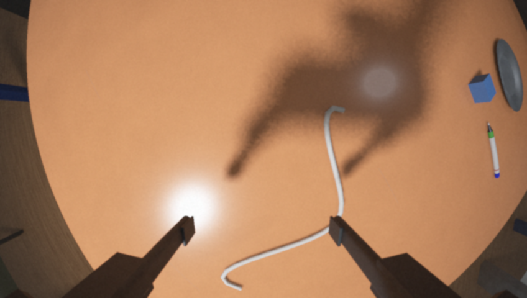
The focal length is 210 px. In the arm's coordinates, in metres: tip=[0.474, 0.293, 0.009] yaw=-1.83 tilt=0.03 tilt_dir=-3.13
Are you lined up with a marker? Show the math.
Marker: at (493, 151)
Spot straight below the gripper: (261, 199)
Gap right in the image ≈ 0.384 m
Gap up in the image ≈ 0.047 m
Image right, in the arm's axes = (cos(yaw), sin(yaw)) = (cos(-1.83), sin(-1.83)) = (-0.256, -0.967)
Image up, in the arm's axes = (-sin(yaw), cos(yaw)) = (0.967, -0.256)
Move = gap right × image right + gap up × image up = 0.384 × (-0.256, -0.967) + 0.047 × (0.967, -0.256) = (-0.053, -0.383) m
Goal = tip + move = (0.474, 0.293) + (-0.053, -0.383) = (0.421, -0.090) m
Length of the move = √((-0.053)² + (-0.383)²) = 0.387 m
Lined up (within 0.02 m)? 0.387 ≥ 0.02, so no
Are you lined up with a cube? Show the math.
Cube: at (482, 88)
Spot straight below the gripper: (261, 199)
Gap right in the image ≈ 0.311 m
Gap up in the image ≈ 0.139 m
Image right, in the arm's axes = (cos(yaw), sin(yaw)) = (cos(-1.83), sin(-1.83)) = (-0.256, -0.967)
Image up, in the arm's axes = (-sin(yaw), cos(yaw)) = (0.967, -0.256)
Move = gap right × image right + gap up × image up = 0.311 × (-0.256, -0.967) + 0.139 × (0.967, -0.256) = (0.055, -0.336) m
Goal = tip + move = (0.474, 0.293) + (0.055, -0.336) = (0.529, -0.043) m
Length of the move = √(0.055² + (-0.336)²) = 0.340 m
Lined up (within 0.02 m)? 0.340 ≥ 0.02, so no
